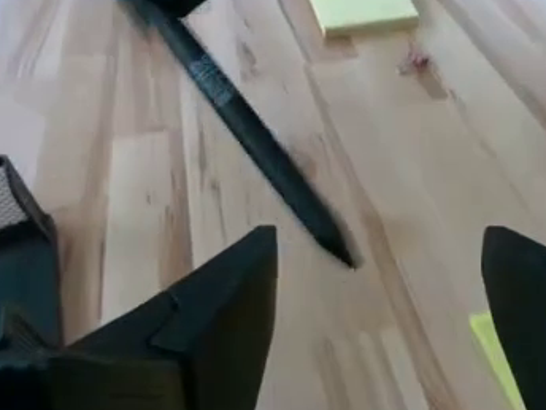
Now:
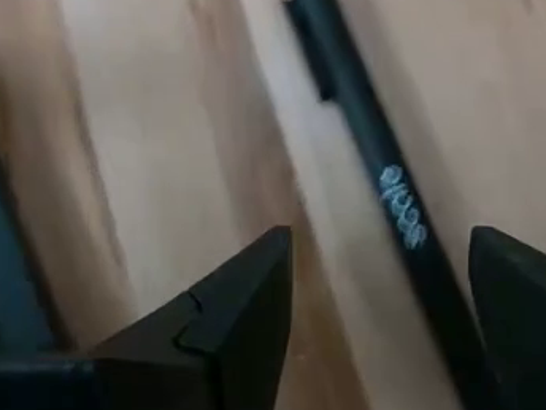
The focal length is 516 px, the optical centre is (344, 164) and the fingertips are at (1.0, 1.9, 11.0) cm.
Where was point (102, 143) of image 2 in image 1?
[108, 268]
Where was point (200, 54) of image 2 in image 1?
[164, 231]
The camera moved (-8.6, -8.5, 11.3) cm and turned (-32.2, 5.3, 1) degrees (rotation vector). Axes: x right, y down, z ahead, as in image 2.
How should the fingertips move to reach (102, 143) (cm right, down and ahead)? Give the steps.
Match in image 1: (108, 268)
Lens distortion: small
Corrected for the turn = (108, 268) rotated by (32.2, -5.3, -1) degrees = (33, -29)
Disparity in y = -29 - 143 = -172 px
Pixels from centre = -29 - 164 = -193 px
Depth = (focal length · move down - pixels from centre · move ahead) / disparity = (516 · (-8.5) - (-193) · 11.3) / (-172) = (-4386 - (-2180.9)) / (-172) = -2205.1 / (-172) = 12.8 cm
Right of the camera = (x - centre x) · depth / focal length = (102 - 344) · 12.8 / 516 = -6.0 cm
Down from the camera = (y - centre y) · depth / focal length = (143 - 164) · 12.8 / 516 = -0.5 cm
From the fingertips = (right, down, depth) - fingertips = (-6.0, -0.5, 12.8) - (1.0, 1.9, 11.0) = (-7.0, -2.4, 1.8) cm
Between the fingers? no
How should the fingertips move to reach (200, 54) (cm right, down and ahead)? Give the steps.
Match in image 1: (164, 231)
Lens distortion: small
Corrected for the turn = (164, 231) rotated by (32.2, -5.3, -1) degrees = (86, -74)
Disparity in y = -74 - 54 = -128 px
Pixels from centre = -74 - 164 = -238 px
Depth = (focal length · move down - pixels from centre · move ahead) / disparity = (516 · (-8.5) - (-238) · 11.3) / (-128) = (-4386 - (-2689.4)) / (-128) = -1696.6 / (-128) = 13.3 cm
Right of the camera = (x - centre x) · depth / focal length = (200 - 344) · 13.3 / 516 = -3.7 cm
Down from the camera = (y - centre y) · depth / focal length = (54 - 164) · 13.3 / 516 = -2.8 cm
From the fingertips = (right, down, depth) - fingertips = (-3.7, -2.8, 13.3) - (1.0, 1.9, 11.0) = (-4.7, -4.7, 2.3) cm
Between the fingers? no
